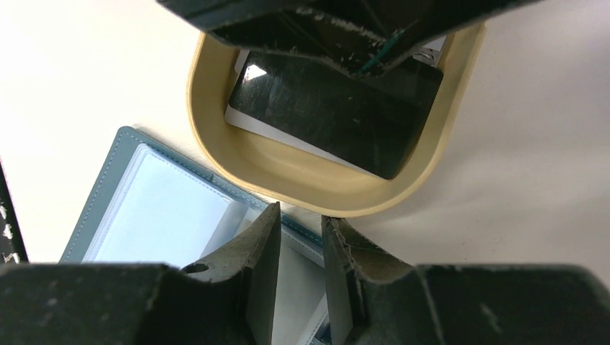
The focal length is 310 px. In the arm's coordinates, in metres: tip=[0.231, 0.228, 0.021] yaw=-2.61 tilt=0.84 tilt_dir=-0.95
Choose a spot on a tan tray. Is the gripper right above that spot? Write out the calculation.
Tan tray: pixel (270, 168)
Going straight down, the gripper lands at: (302, 204)
Offset right in the picture ≈ -0.015 m
Offset up in the picture ≈ 0.019 m
Picture right, in the arm's axes = (cos(yaw), sin(yaw)) = (cos(-2.61), sin(-2.61)) = (-0.862, -0.507)
Picture up, in the arm's axes = (-sin(yaw), cos(yaw)) = (0.507, -0.862)
Move = offset right × picture right + offset up × picture up = -0.015 × (-0.862, -0.507) + 0.019 × (0.507, -0.862) = (0.023, -0.009) m
Goal = tip + move = (0.231, 0.228) + (0.023, -0.009) = (0.254, 0.219) m
Length of the move = √(0.023² + (-0.009)²) = 0.025 m
Lined up (within 0.02 m)? 0.025 ≥ 0.02, so no
